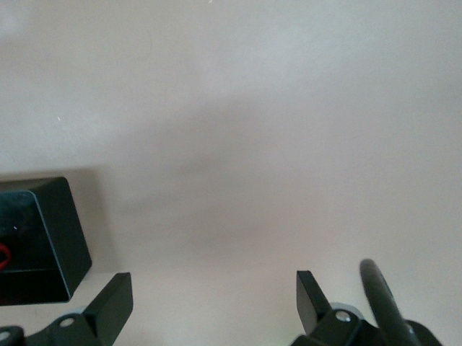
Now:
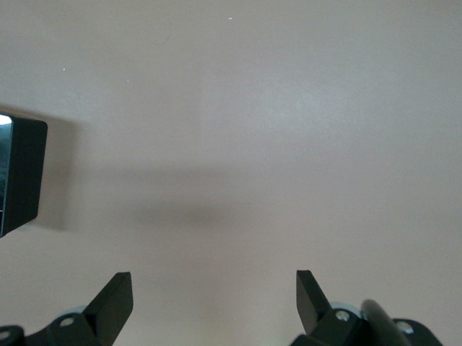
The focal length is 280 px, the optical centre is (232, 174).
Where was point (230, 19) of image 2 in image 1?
[211, 1]
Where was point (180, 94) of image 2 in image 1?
[185, 105]
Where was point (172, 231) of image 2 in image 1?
[223, 241]
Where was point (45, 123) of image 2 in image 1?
[64, 178]
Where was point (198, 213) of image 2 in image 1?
[243, 216]
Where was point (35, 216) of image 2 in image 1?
[91, 264]
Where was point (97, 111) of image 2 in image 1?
[107, 150]
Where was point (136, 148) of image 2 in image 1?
[160, 173]
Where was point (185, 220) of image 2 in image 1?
[233, 227]
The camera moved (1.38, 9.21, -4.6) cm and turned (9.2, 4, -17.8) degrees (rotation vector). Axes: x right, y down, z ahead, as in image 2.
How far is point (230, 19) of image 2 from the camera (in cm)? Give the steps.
In image 1: (211, 1)
Lens distortion: small
Corrected for the turn = (211, 1) rotated by (-9.2, -4, 17.8) degrees = (237, 56)
Disparity in y = 56 − 19 = 37 px
Pixels from centre = 56 − 174 = -118 px
Depth = (focal length × move down − pixels from centre × move ahead) / disparity = (280 × 9.21 − (-118) × (-4.6)) / 37 = (2578.8 − 542.8) / 37 = 2036 / 37 = 55.0 cm
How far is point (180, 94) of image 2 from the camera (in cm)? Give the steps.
In image 1: (185, 105)
Lens distortion: small
Corrected for the turn = (185, 105) rotated by (-9.2, -4, 17.8) degrees = (183, 136)
Disparity in y = 136 − 94 = 42 px
Pixels from centre = 136 − 174 = -38 px
Depth = (focal length × move down − pixels from centre × move ahead) / disparity = (280 × 9.21 − (-38) × (-4.6)) / 42 = (2578.8 − 174.8) / 42 = 2404 / 42 = 57.2 cm
